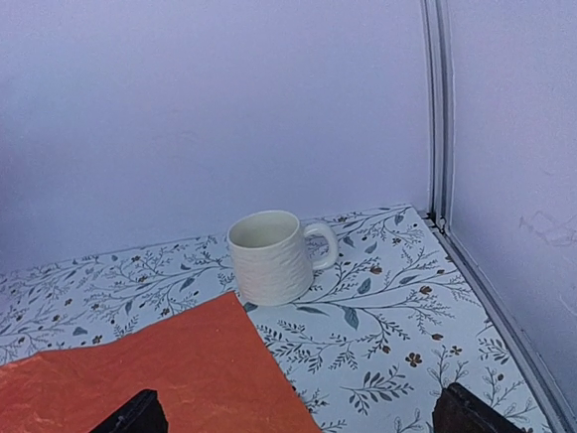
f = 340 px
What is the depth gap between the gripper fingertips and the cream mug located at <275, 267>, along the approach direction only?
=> About 10.4 in
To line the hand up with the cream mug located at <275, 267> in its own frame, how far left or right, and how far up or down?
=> Left: 0.9 in; down: 4.1 in
